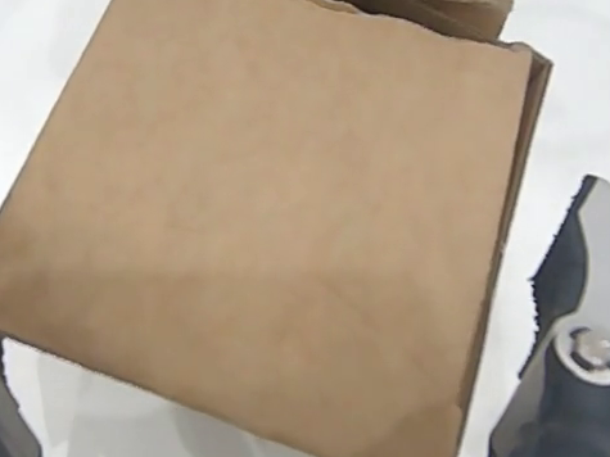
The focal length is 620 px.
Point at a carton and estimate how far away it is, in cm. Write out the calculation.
Position in the image: (249, 69)
Edge pixels: (33, 145), (496, 275)
Span in the image = sqrt((496 - 33)^2 + (275 - 145)^2) = 481 px
True span ≈ 8.2 cm
Depth = focal length * true span / span in the image = 620 * 8.2 / 481 = 10.6 cm
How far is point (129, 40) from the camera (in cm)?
11.8
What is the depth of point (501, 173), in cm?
11.1
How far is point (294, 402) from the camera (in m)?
0.091
